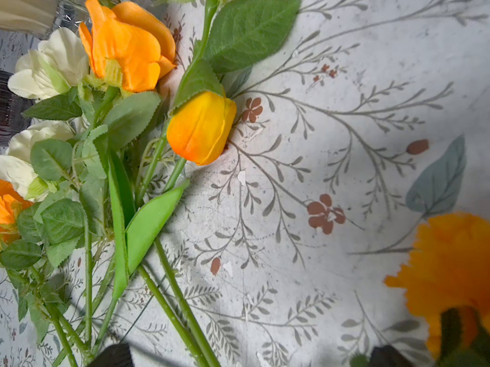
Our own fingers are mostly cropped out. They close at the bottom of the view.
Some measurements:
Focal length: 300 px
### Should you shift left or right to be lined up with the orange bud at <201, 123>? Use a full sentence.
Measured against the claw, the orange bud at <201, 123> lies left.

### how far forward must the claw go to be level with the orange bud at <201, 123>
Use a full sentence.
The forward offset of the orange bud at <201, 123> from the gripper's fingertips along the tool axis is 10.5 cm.

